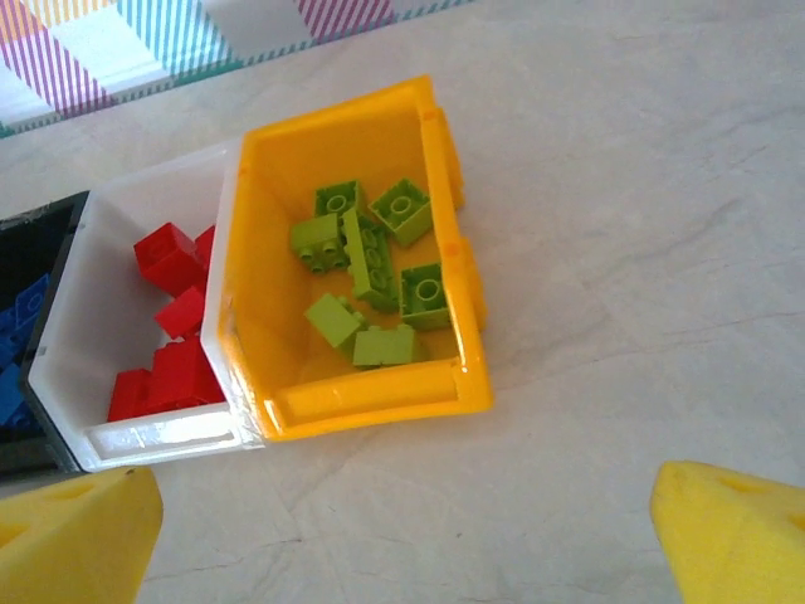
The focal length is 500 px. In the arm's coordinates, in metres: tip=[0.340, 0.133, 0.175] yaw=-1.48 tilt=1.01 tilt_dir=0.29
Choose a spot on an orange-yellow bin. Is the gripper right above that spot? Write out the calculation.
Orange-yellow bin: pixel (366, 391)
Spot straight below the gripper: (511, 544)
Error right in the image ≈ -0.055 m
Error up in the image ≈ 0.066 m
Image right, in the arm's axes = (cos(yaw), sin(yaw)) = (cos(-1.48), sin(-1.48)) = (0.091, -0.996)
Image up, in the arm's axes = (-sin(yaw), cos(yaw)) = (0.996, 0.091)
Move = error right × image right + error up × image up = -0.055 × (0.091, -0.996) + 0.066 × (0.996, 0.091) = (0.061, 0.061) m
Target = tip + move = (0.340, 0.133) + (0.061, 0.061) = (0.401, 0.194) m
Distance to move = √(0.061² + 0.061²) = 0.086 m
Lined up (within 0.02 m)? 0.086 ≥ 0.02, so no
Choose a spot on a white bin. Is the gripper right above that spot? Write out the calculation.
White bin: pixel (165, 434)
Spot straight below the gripper: (511, 544)
Error right in the image ≈ -0.175 m
Error up in the image ≈ 0.056 m
Image right, in the arm's axes = (cos(yaw), sin(yaw)) = (cos(-1.48), sin(-1.48)) = (0.091, -0.996)
Image up, in the arm's axes = (-sin(yaw), cos(yaw)) = (0.996, 0.091)
Move = error right × image right + error up × image up = -0.175 × (0.091, -0.996) + 0.056 × (0.996, 0.091) = (0.040, 0.179) m
Target = tip + move = (0.340, 0.133) + (0.040, 0.179) = (0.380, 0.312) m
Distance to move = √(0.040² + 0.179²) = 0.183 m
Lined up (within 0.02 m)? 0.183 ≥ 0.02, so no
